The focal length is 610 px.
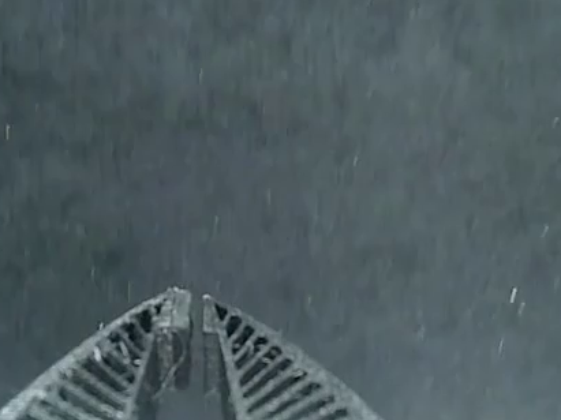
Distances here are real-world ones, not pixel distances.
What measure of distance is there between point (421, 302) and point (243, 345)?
7.0cm

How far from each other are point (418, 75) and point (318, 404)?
0.115 meters

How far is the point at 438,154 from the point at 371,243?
3.3 centimetres

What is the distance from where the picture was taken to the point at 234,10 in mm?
181

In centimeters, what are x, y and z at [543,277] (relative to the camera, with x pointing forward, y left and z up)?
(17.7, -7.3, -1.9)

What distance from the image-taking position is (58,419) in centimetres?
9.1

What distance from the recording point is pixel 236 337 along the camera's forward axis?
117 millimetres

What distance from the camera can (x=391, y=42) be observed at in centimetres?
18.5

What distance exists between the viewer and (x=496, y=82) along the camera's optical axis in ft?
0.615

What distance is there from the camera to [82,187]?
0.165 meters

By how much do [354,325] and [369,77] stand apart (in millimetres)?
72

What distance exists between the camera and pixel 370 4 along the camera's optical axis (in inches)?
7.34

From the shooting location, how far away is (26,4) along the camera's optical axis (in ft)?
0.576

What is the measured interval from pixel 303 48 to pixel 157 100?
0.147 feet

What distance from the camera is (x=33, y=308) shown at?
0.158 m

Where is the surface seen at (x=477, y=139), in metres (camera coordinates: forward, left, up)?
(0.182, -0.056, 0.020)

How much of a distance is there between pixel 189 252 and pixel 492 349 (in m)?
0.086

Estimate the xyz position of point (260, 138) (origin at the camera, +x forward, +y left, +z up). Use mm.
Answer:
(174, 6, 20)
